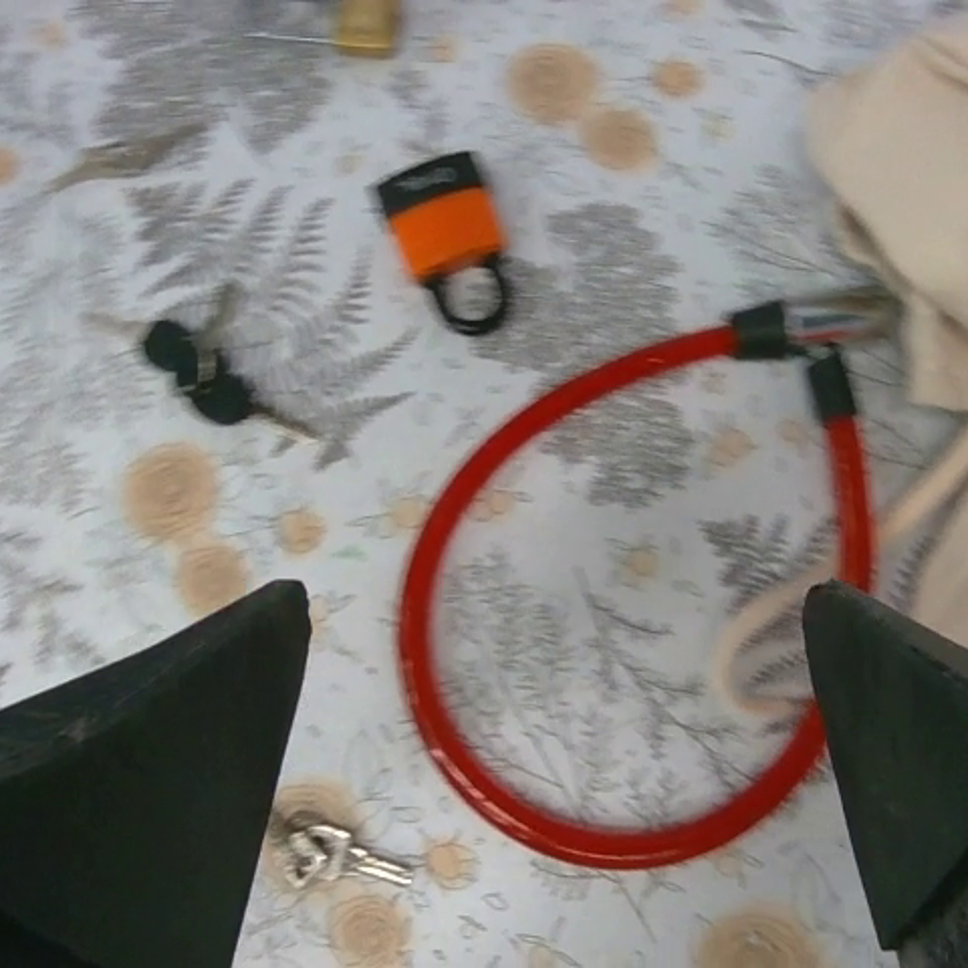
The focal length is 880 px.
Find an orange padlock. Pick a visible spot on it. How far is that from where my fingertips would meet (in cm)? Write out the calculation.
Where the fingertips would meet: at (556, 601), depth ≈ 14.9 cm
Orange padlock: at (436, 202), depth ≈ 34.7 cm
Forward = object depth - fingertip depth = 34.7 - 14.9 = 19.8 cm
Right of the fingertips ≈ -4.9 cm
Down from the fingertips ≈ -13.4 cm
Total distance = sqrt(forward^2 + right^2 + down^2) = sqrt(19.8^2 + (-4.9)^2 + (-13.4)^2) = 24.4 cm
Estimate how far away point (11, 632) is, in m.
0.345
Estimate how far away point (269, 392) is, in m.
0.359
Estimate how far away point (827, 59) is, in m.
0.378
